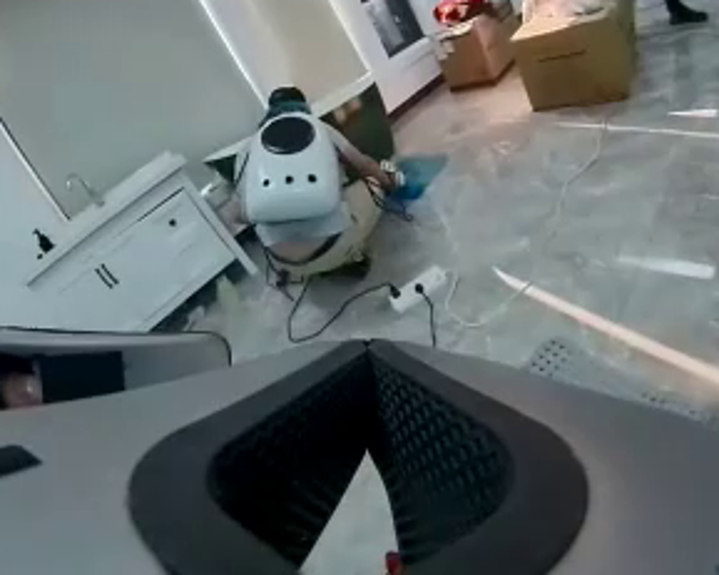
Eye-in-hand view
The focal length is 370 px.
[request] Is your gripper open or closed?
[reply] The textured fingers meet at their far ends, so the gripper looks closed.
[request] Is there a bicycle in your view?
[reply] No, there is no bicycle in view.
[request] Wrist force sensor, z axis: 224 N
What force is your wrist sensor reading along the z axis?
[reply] 224 N
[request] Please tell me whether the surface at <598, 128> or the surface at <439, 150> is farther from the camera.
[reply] The surface at <439, 150>
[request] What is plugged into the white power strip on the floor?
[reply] Black cables are plugged into the white power strip.
